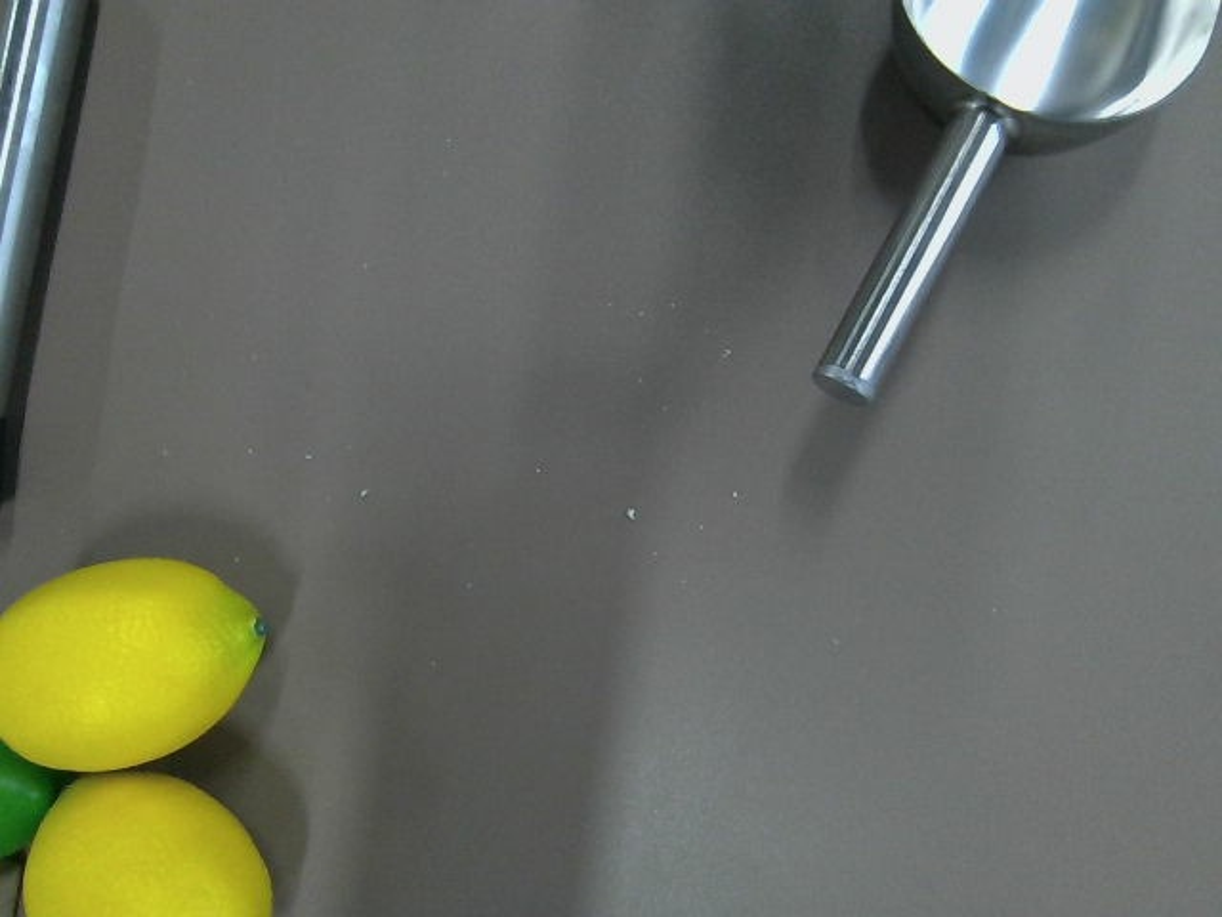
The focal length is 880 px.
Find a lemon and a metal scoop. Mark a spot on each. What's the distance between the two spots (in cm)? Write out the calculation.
Lemon: at (125, 654), depth ≈ 27.2 cm
Metal scoop: at (1024, 75), depth ≈ 27.3 cm
Difference in the image plane ≈ 33.0 cm
Depth difference = 27.3 - 27.2 = 0.1 cm
Straight-line distance = √(difference in the image plane² + depth difference²) = √(33.0² + 0.1²) = 33.0 cm
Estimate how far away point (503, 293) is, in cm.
31.8
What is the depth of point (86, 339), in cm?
33.1
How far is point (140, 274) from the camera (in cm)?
33.0
